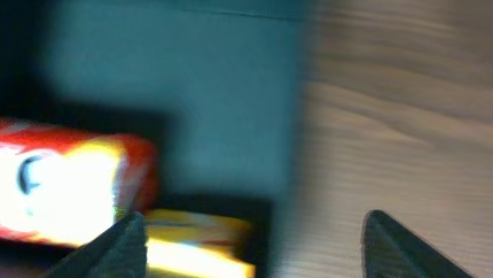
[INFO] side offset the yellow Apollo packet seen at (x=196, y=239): 0.029 meters left
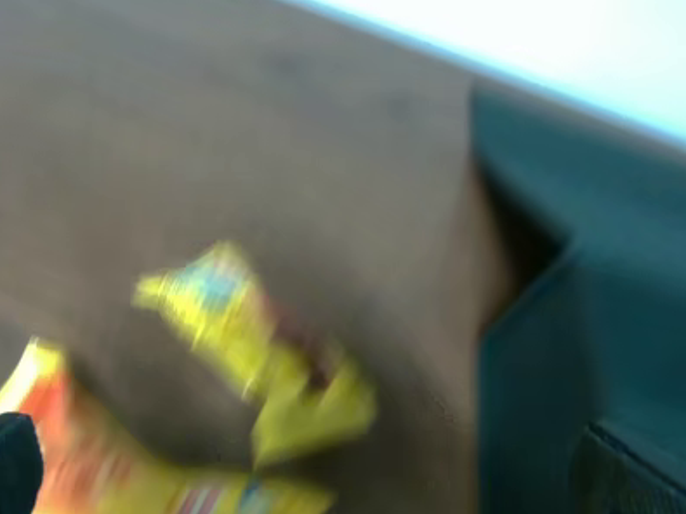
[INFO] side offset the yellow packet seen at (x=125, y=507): 0.052 meters left
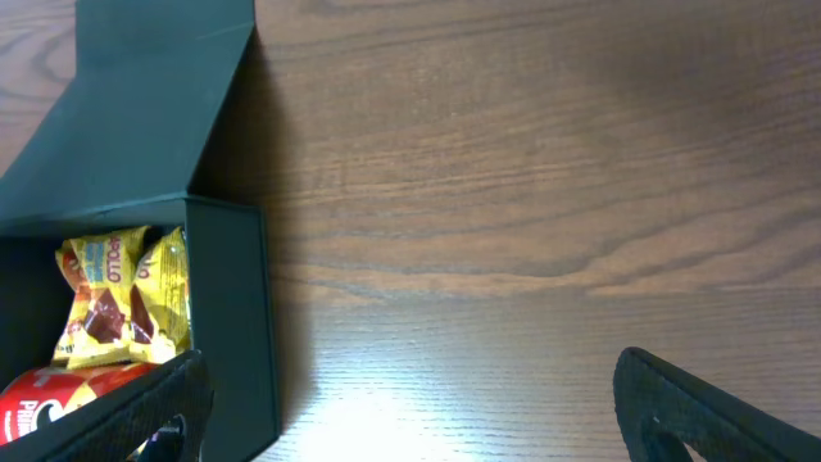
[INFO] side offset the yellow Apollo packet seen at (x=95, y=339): 0.241 meters left
